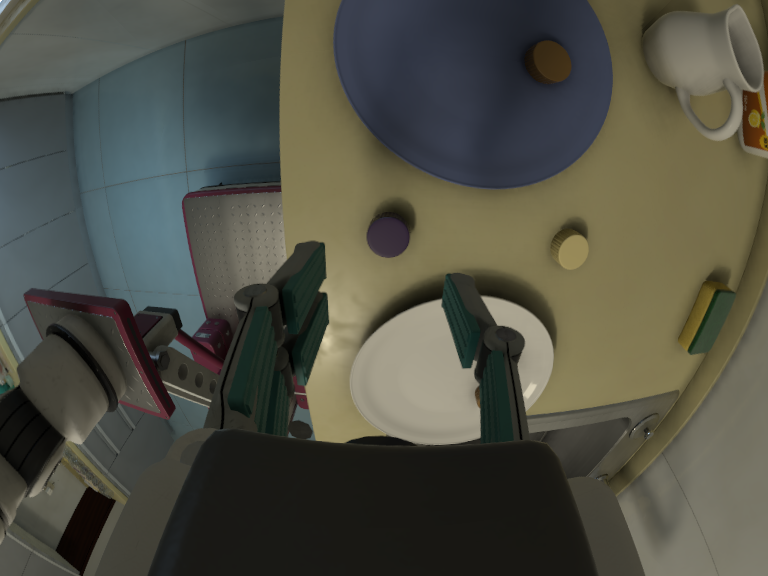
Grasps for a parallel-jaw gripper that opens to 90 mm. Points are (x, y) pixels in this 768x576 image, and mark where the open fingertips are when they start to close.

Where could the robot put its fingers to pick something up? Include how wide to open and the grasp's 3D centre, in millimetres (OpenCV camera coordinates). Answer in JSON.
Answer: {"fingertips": [[526, 32], [560, 96]], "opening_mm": 53, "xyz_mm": [112, -156, 153]}

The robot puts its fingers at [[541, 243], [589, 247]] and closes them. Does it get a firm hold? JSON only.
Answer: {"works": true}

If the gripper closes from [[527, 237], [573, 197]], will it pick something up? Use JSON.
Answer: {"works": false, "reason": "misses"}

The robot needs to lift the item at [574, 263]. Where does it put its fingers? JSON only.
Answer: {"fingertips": [[549, 271], [582, 220]]}

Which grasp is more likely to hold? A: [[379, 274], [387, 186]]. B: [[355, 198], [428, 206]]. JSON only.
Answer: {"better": "A", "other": "slips"}

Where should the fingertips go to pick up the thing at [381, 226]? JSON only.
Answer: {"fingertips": [[353, 231], [422, 234]]}

